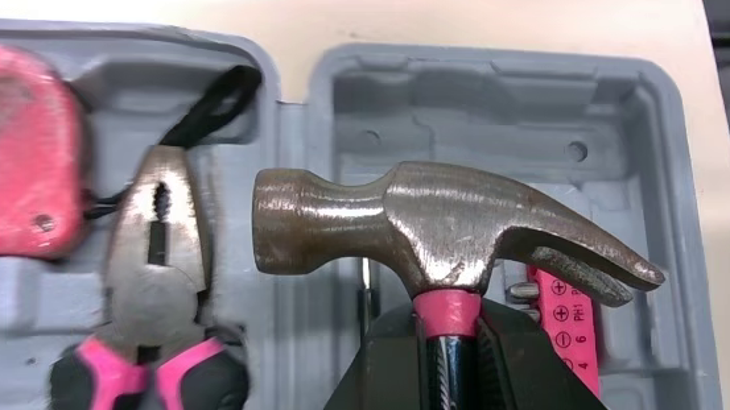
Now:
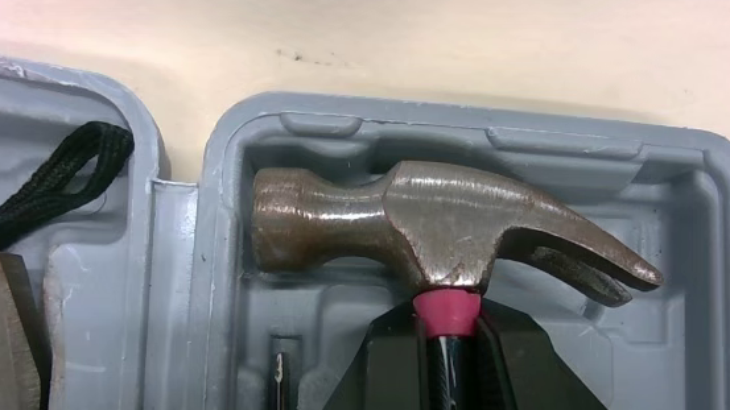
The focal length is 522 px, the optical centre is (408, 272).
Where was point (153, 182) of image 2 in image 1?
[277, 102]
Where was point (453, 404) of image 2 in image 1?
on the gripper
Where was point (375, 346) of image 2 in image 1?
on the gripper
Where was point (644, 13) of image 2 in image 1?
out of view
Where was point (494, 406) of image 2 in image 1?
on the gripper
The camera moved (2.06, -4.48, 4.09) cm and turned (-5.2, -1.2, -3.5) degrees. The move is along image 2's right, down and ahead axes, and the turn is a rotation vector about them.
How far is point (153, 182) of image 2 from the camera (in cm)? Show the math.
Same point in image 1: (277, 102)
Lens distortion: small
Without the rotation = (277, 102) rotated by (5.2, 1.2, 3.5) degrees = (297, 41)
Shift in x = 297 - 153 = 144 px
Pixels from centre = 297 - 408 = -111 px
Depth = (focal length * move right - pixels from centre * move ahead) / shift = (522 * 2.06 - (-111) * 4.09) / 144 = (1075.32 - (-453.99)) / 144 = 1529.31 / 144 = 10.6 cm
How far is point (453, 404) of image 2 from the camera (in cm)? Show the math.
Same point in image 1: it moves with the camera, so can't triangulate
Estimated depth ~ 8.2 cm
